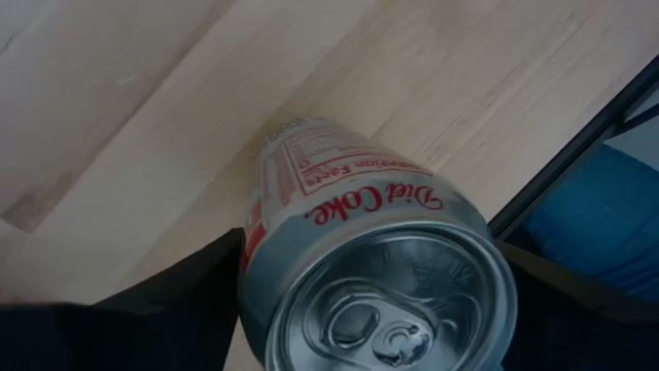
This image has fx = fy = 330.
Operator: How far are the pincers' tips from the silver canned beverage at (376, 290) (cm)?
Robot: 4.2 cm
